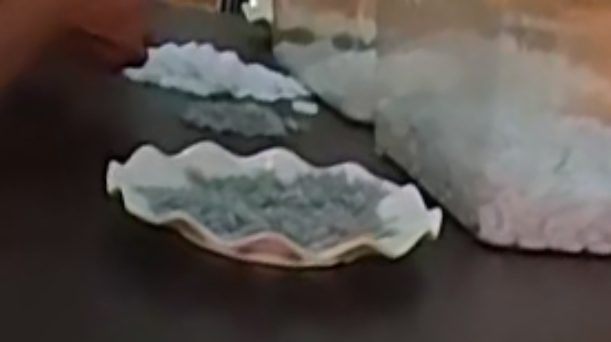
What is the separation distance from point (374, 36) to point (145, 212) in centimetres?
60.6

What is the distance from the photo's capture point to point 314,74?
122.7cm

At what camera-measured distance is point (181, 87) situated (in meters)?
1.125

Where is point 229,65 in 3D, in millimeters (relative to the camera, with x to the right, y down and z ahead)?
(-68, -95, 1146)

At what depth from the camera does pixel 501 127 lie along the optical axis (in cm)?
81.7

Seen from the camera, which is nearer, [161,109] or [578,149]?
[578,149]

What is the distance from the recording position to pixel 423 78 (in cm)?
104.6

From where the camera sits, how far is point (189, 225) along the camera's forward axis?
666 mm

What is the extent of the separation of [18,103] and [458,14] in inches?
21.43

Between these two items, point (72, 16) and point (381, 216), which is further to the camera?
point (72, 16)

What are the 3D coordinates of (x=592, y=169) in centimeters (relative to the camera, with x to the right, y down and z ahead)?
(18.4, -0.1, 80.3)

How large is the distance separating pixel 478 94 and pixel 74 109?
1.062 feet

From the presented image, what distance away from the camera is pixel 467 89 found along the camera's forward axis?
3.384ft

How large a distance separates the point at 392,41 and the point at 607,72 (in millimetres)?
234

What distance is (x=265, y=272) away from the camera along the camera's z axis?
67.4cm

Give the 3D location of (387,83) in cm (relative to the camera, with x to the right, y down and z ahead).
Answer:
(6.8, -7.3, 104.6)

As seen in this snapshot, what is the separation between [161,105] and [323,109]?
5.27 inches

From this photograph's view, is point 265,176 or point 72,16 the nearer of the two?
point 265,176

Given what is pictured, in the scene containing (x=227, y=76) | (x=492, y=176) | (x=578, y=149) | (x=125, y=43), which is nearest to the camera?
(x=492, y=176)

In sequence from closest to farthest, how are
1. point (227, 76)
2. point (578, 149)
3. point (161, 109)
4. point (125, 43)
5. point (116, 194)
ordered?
point (116, 194) → point (578, 149) → point (125, 43) → point (161, 109) → point (227, 76)

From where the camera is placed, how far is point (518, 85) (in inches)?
43.24

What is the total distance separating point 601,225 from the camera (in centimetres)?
76.4

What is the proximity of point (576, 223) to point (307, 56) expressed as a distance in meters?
0.506
